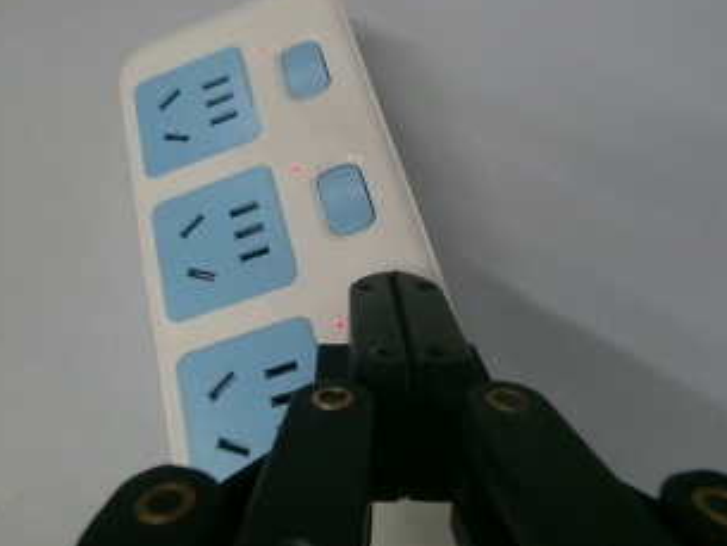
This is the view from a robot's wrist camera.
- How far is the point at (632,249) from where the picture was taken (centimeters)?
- I'd estimate 14.0 cm.
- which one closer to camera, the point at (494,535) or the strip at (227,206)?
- The point at (494,535).
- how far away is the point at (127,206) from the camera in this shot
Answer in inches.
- I'd estimate 6.6 in.
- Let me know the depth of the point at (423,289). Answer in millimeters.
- Somewhere near 93 mm.
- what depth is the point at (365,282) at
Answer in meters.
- I'd say 0.099 m.
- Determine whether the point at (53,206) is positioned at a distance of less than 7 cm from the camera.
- no
